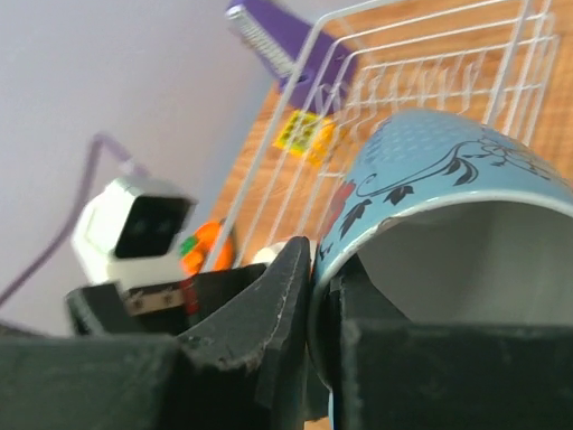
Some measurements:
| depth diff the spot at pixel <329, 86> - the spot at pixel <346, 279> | 23.2 in |
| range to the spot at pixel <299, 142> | 27.2 in |
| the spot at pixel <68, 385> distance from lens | 1.3 in |
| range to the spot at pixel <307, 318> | 4.5 in |
